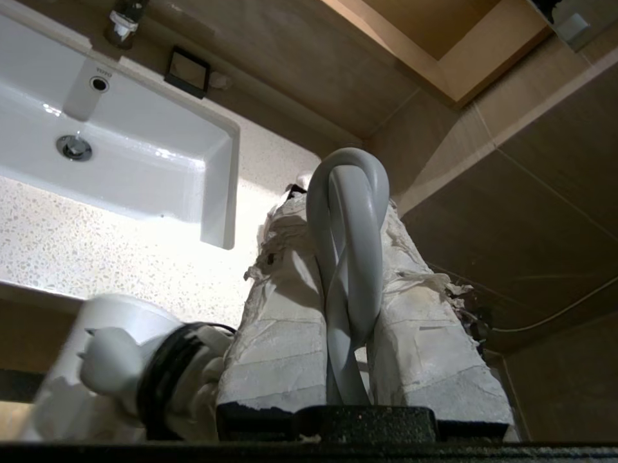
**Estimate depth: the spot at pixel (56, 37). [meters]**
0.67 meters

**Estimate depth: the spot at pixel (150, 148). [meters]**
0.83 meters

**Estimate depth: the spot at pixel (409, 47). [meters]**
0.75 meters

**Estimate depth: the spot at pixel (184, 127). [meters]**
0.81 meters

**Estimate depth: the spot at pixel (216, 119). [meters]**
0.79 meters

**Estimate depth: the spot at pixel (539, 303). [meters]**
1.14 meters

